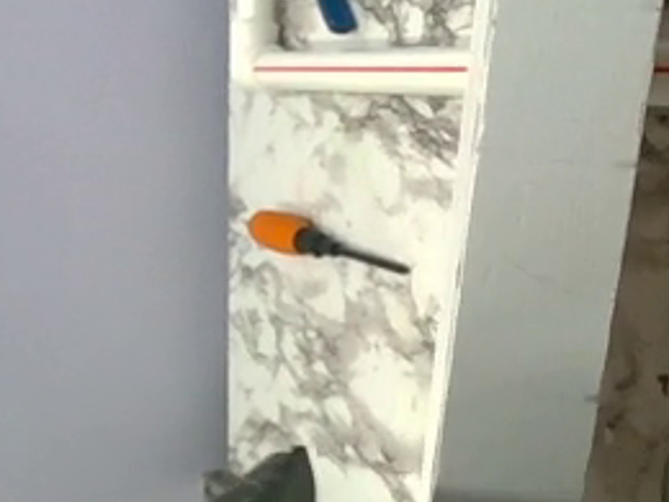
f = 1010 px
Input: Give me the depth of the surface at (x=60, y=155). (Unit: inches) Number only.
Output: 33.4
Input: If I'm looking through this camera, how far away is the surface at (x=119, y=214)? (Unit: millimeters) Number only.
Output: 872
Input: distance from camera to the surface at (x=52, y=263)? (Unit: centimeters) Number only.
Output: 85.7
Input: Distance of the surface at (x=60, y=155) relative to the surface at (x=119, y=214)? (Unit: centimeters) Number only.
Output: 6.4
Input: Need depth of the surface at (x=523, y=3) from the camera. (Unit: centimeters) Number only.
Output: 12.9
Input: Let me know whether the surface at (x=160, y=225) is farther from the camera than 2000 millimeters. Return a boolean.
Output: False
